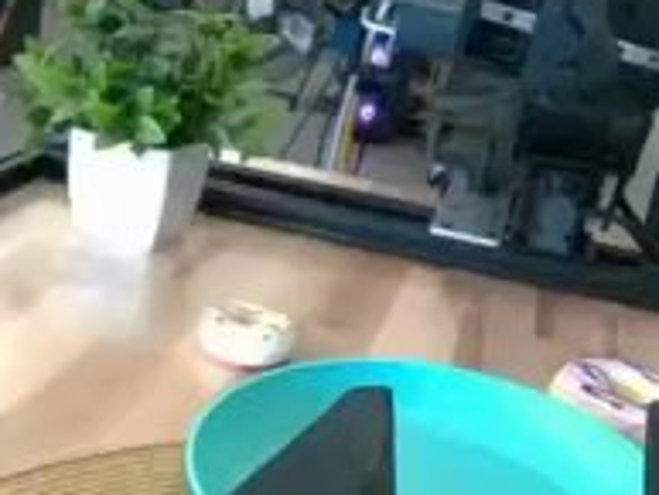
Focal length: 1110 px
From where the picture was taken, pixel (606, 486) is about fifty centimetres away.
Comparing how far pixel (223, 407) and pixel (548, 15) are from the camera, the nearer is pixel (223, 407).
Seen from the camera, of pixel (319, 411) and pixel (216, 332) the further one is pixel (216, 332).
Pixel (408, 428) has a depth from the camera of fifty-four centimetres.
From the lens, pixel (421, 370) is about fifty-five centimetres away.
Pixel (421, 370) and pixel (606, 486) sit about eleven centimetres from each other.
